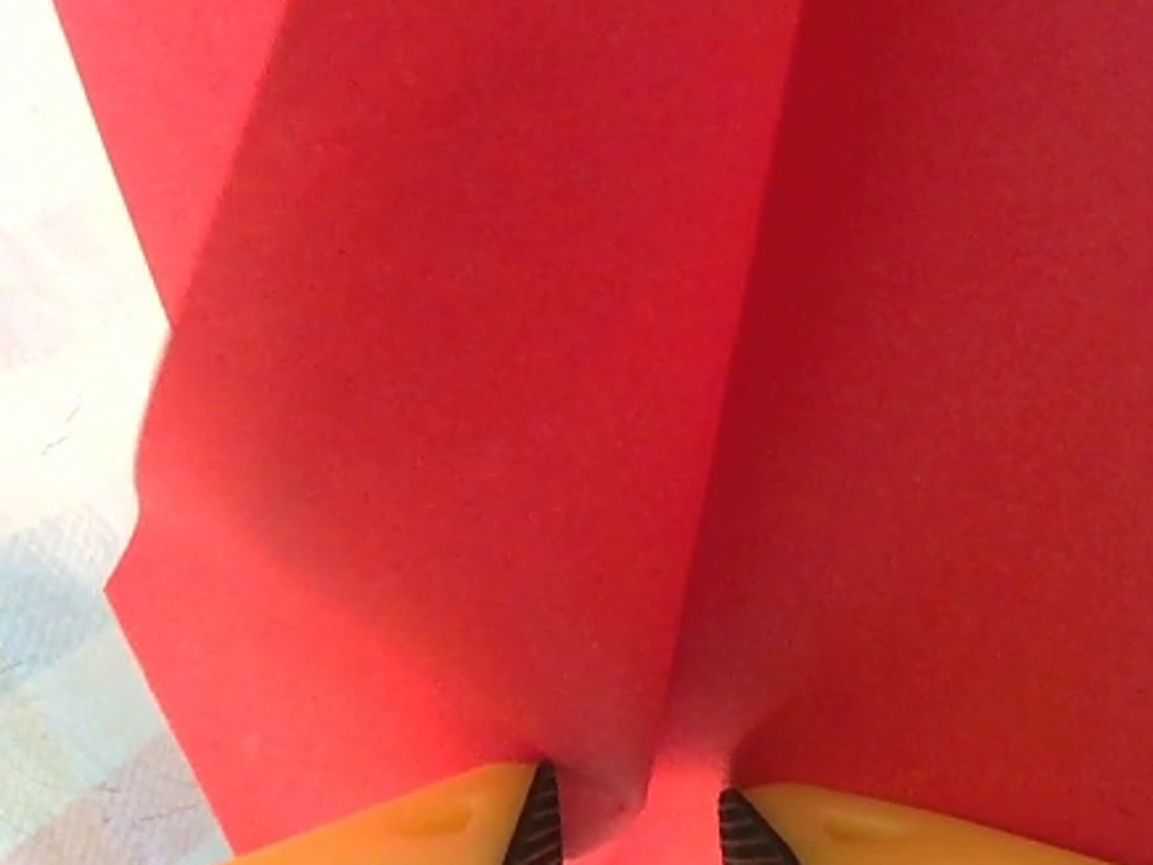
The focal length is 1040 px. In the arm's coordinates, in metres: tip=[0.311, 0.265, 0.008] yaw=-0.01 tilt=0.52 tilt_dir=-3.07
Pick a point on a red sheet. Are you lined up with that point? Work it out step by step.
Red sheet: at (1074, 112)
Where the gripper would land: (660, 813)
Offset right in the image ≈ 0.024 m
Offset up in the image ≈ 0.063 m
Image right, in the arm's axes = (cos(yaw), sin(yaw)) = (cos(-0.01), sin(-0.01)) = (1.000, -0.010)
Image up, in the arm's axes = (-sin(yaw), cos(yaw)) = (0.010, 1.000)
Move = offset right × image right + offset up × image up = 0.024 × (1.000, -0.010) + 0.063 × (0.010, 1.000) = (0.025, 0.063) m
Goal = tip + move = (0.311, 0.265) + (0.025, 0.063) = (0.336, 0.328) m
Distance to move = √(0.025² + 0.063²) = 0.068 m
Lined up (within 0.02 m)? 0.068 ≥ 0.02, so no
